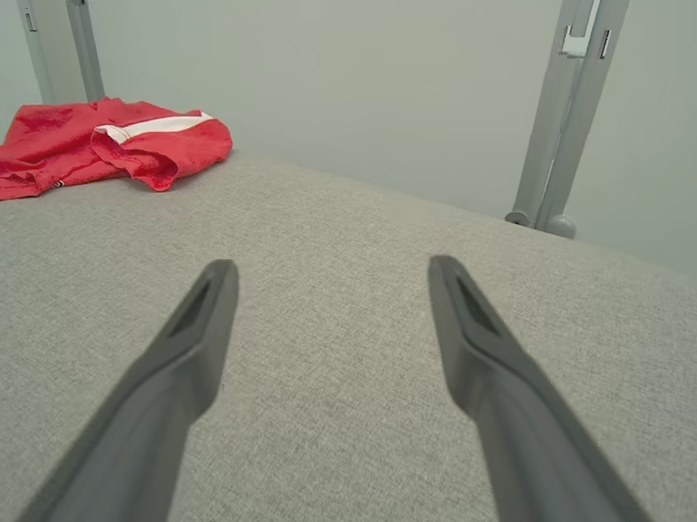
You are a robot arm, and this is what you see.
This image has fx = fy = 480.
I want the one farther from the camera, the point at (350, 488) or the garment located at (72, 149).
garment located at (72, 149)
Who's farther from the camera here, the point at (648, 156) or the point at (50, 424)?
point at (648, 156)
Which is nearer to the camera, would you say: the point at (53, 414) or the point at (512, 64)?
point at (53, 414)
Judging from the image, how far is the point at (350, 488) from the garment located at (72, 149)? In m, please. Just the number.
0.476
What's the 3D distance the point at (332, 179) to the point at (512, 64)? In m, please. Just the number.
0.347
